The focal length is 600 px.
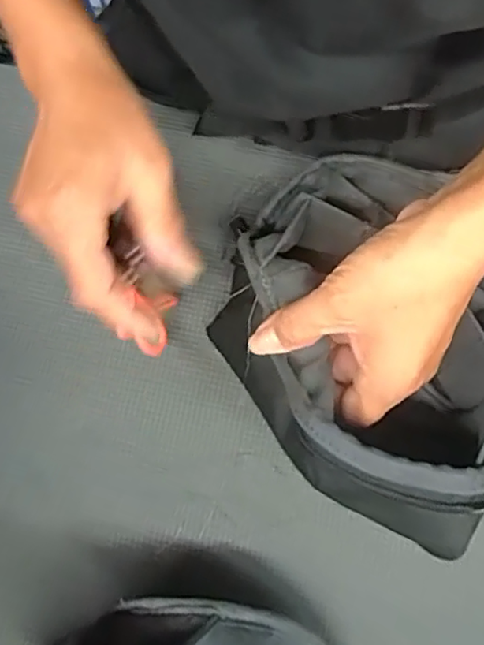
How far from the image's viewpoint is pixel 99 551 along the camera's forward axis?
0.349 m

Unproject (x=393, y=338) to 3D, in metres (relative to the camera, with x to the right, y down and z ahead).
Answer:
(0.063, 0.006, 0.253)

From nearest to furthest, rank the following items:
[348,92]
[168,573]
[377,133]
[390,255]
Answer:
[390,255] → [348,92] → [377,133] → [168,573]

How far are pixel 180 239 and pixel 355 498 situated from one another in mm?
134

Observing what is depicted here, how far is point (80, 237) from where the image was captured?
0.818 feet

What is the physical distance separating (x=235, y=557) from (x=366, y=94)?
25.6 cm

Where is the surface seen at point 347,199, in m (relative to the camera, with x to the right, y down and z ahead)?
(0.058, -0.069, 0.330)

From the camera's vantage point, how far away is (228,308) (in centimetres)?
37.2

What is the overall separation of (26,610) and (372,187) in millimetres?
293

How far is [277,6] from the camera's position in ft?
0.694

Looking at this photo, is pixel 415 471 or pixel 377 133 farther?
pixel 377 133

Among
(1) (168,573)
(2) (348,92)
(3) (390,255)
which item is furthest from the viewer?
(1) (168,573)

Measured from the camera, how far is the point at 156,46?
343 mm

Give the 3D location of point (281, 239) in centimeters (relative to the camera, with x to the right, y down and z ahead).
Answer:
(1.9, -4.1, 29.0)

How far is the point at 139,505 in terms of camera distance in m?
0.354

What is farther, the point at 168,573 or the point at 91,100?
the point at 168,573

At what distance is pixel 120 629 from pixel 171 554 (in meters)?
0.060

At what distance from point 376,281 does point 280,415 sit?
0.085 metres

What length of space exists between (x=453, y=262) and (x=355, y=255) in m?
0.039

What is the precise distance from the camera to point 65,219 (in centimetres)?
24.8

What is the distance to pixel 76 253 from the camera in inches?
9.86

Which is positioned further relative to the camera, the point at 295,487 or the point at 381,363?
the point at 295,487

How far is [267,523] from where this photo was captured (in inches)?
13.99
